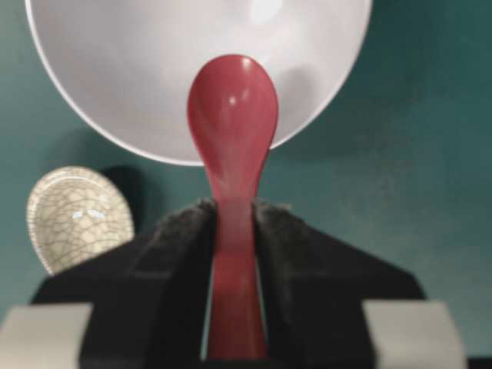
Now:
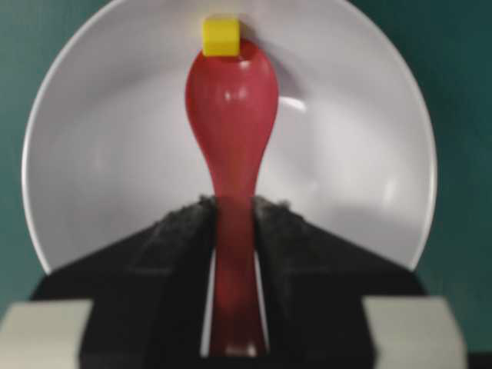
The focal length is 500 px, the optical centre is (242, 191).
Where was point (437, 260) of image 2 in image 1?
[409, 63]
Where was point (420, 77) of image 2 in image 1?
out of view
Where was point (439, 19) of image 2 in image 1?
out of view
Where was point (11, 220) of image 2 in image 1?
[28, 78]
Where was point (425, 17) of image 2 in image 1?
out of view
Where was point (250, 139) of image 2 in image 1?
moved
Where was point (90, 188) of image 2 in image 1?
[84, 20]
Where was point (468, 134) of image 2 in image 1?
out of view
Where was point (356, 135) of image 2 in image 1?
out of view
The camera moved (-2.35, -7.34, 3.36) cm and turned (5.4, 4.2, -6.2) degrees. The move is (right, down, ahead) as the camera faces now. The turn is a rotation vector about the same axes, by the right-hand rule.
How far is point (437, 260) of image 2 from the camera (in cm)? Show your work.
Same point in image 1: (409, 63)
Lens distortion: small
Without the rotation = (409, 63) rotated by (-5.4, -4.2, 6.2) degrees = (376, 130)
Parallax in y = 130 − 260 = -130 px
Pixels from centre = 130 − 191 = -61 px
Depth = (focal length × move down − pixels from centre × move ahead) ÷ parallax = (500 × (-7.34) − (-61) × 3.36) ÷ (-130) = (-3670 − (-204.96)) ÷ (-130) = -3465.04 ÷ (-130) = 26.7 cm
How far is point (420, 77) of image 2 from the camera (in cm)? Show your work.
Same point in image 1: out of view, so can't triangulate
Depth by eye ≈ 25.2 cm
